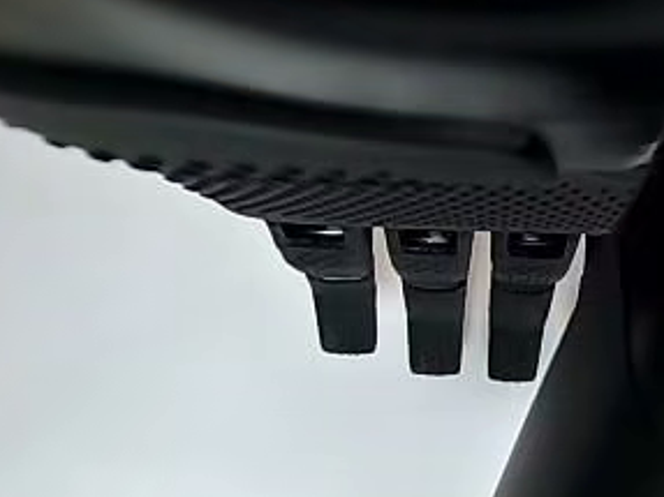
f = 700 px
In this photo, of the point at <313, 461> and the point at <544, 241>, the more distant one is the point at <313, 461>.
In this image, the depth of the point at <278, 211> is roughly 9.2 cm.
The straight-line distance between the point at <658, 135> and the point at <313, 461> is 18.2 cm.
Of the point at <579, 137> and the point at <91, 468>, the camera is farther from the point at <91, 468>.
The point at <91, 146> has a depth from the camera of 7.7 cm.
